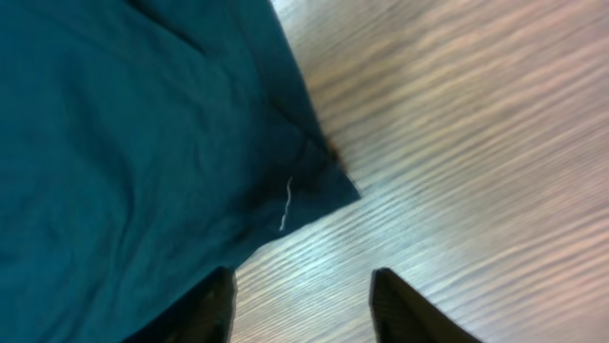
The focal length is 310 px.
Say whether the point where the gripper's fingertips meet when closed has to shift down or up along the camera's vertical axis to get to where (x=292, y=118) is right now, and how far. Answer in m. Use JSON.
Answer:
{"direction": "up", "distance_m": 0.063}

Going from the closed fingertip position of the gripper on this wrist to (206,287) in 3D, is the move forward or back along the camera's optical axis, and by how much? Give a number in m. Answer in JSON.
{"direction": "back", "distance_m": 0.019}

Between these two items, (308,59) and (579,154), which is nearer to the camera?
(308,59)

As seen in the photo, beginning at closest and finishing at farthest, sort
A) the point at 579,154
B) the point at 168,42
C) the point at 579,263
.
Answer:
the point at 168,42 → the point at 579,154 → the point at 579,263

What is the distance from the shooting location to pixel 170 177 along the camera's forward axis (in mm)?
182

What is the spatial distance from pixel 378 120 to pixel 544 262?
160 mm

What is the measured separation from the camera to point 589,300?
224 millimetres

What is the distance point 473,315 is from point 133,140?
261 mm

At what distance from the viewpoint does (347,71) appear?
0.528 feet

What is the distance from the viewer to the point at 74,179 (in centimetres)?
18.3

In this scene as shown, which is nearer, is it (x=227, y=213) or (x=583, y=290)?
(x=227, y=213)

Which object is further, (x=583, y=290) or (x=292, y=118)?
(x=583, y=290)

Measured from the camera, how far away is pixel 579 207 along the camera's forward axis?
0.194m

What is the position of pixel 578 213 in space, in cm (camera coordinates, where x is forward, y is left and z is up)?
(19.6, -17.7, -2.8)

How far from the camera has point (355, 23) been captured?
5.99 inches

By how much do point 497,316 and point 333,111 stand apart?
201mm

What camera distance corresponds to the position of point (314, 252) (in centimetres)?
20.3

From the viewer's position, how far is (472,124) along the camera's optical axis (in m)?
0.173

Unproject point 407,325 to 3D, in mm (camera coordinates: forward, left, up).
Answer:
(65, -22, -33)

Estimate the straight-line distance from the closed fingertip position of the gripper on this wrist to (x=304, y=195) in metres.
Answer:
0.094

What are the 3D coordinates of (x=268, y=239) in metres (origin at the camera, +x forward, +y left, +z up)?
(0.199, 0.021, -0.045)

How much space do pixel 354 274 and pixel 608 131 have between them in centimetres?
17.2

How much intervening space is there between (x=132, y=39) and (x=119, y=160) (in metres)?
0.068

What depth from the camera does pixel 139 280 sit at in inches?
8.31

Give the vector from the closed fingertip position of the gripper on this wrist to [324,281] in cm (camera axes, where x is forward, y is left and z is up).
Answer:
(11.8, -1.6, -4.2)

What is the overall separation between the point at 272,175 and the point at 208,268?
82mm

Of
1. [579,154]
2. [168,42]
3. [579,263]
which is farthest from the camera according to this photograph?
[579,263]
